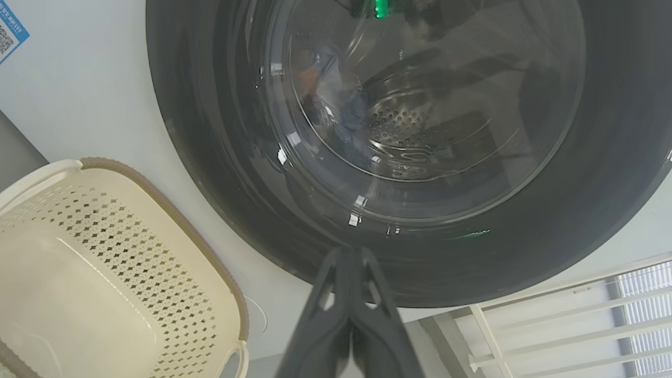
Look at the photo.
- est. distance the surface at (x=464, y=212) to the machine at (x=88, y=59) (m): 0.43
- farther of the surface at (x=16, y=366) and the surface at (x=464, y=212): surface at (x=464, y=212)
- nearer to lens (the surface at (x=121, y=307) / the machine at (x=88, y=59)): machine at (x=88, y=59)
- depth of the surface at (x=423, y=105) (m): 0.38
- depth at the surface at (x=502, y=163) (m): 0.37
- sensor-to-surface at (x=31, y=5) distance (m): 0.39
